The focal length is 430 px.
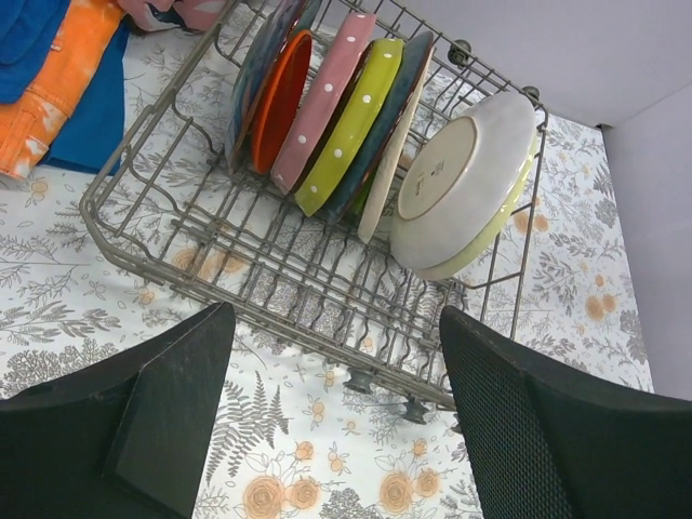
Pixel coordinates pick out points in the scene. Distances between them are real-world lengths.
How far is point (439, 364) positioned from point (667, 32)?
0.609m

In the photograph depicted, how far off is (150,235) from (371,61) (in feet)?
0.884

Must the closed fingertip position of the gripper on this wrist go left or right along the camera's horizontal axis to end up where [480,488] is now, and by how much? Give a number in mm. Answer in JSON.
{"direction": "right", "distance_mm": 38}

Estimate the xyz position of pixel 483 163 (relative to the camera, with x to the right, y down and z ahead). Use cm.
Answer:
(13.4, -9.1, 38.7)

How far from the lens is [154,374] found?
89 millimetres

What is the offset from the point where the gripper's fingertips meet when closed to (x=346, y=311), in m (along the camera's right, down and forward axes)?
(0.012, 0.038, 0.339)

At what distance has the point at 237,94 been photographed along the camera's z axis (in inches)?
13.64

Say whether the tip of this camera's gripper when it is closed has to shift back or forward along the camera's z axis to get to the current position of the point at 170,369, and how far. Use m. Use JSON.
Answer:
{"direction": "back", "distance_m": 0.052}

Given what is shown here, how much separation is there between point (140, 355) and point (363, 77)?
318 millimetres

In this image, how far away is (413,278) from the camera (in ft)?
1.781

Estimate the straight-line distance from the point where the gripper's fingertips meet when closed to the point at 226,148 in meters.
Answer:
0.268

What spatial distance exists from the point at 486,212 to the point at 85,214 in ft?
1.077

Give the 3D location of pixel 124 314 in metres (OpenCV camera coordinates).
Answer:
(-0.201, 0.048, 0.398)

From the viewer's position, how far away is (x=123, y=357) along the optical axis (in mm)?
97

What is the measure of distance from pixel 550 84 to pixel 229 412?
28.82 inches

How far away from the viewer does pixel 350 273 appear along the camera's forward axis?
0.508 meters

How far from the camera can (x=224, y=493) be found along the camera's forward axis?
391mm

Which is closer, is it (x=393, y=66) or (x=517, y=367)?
(x=517, y=367)

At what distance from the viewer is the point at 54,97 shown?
0.386 metres

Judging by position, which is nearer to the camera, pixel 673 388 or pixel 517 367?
pixel 517 367

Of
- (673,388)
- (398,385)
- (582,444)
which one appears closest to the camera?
(582,444)

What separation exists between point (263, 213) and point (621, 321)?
1.990 feet

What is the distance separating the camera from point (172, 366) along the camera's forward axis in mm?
99

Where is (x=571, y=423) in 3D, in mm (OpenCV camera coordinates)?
(36, 25, 65)

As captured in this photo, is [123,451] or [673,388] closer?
[123,451]

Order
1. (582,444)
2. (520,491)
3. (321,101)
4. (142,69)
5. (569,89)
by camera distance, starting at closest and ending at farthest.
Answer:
(582,444) < (520,491) < (321,101) < (142,69) < (569,89)

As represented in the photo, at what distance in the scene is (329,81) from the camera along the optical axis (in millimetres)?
344
